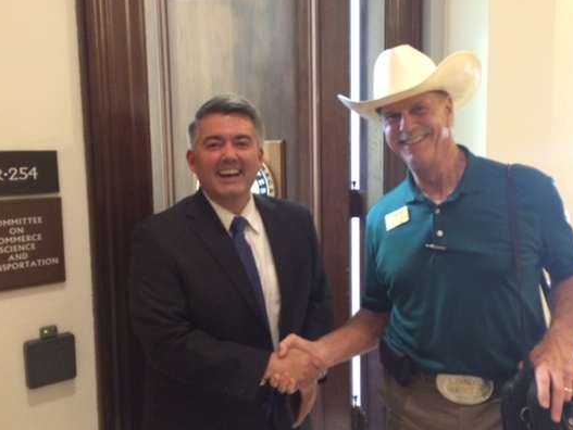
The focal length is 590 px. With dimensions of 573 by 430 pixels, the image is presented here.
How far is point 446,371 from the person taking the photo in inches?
52.4

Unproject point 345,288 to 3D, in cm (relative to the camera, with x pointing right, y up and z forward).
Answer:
(21, -27, 214)

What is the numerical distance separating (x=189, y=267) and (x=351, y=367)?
3.84 feet

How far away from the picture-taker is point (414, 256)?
4.43 feet

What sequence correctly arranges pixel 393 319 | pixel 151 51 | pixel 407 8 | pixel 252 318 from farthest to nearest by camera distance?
pixel 151 51
pixel 407 8
pixel 393 319
pixel 252 318

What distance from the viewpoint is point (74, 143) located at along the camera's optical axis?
130cm

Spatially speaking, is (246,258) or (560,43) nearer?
(246,258)

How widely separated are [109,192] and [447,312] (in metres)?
0.81

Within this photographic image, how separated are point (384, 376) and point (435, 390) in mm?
177

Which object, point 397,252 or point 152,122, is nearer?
point 397,252

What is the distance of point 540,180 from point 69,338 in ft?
3.66

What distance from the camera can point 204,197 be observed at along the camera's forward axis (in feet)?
4.29

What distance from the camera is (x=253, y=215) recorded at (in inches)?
53.3

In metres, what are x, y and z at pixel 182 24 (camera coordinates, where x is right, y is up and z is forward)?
(-0.40, 0.74, 2.25)

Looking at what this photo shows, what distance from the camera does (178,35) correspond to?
227cm

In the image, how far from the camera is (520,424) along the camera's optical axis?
1153mm

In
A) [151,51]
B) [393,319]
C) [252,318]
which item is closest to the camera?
[252,318]

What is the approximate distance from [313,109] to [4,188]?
1158 millimetres

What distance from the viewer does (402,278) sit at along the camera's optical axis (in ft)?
4.50

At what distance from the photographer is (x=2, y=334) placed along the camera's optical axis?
1.24m

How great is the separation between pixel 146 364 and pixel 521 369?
0.86 m

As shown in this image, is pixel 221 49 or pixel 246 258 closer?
pixel 246 258

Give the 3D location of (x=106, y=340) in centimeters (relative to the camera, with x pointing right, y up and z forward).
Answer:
(-42, -29, 138)
